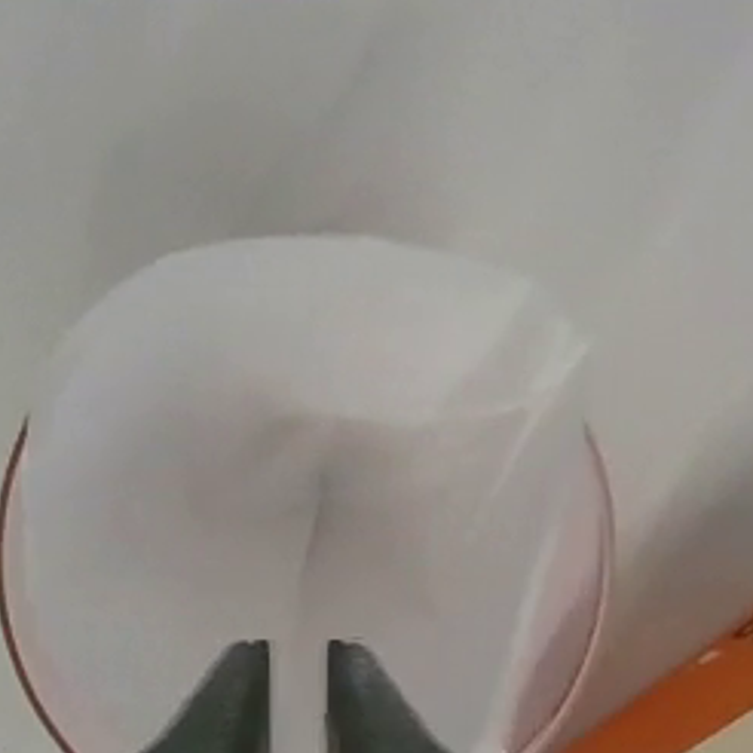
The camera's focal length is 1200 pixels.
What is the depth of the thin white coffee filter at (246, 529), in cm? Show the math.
True size ~ 9.6 cm
Opposite edges: (21, 472), (534, 602)
Size in pixels = sqrt((534 - 21)**2 + (602 - 472)**2) = 529 px
Distance = focal length * true size / size in pixels = 1200 * 9.6 / 529 = 21.8 cm
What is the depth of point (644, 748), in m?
0.38
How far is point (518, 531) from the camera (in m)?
0.22
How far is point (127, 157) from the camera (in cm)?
42.0
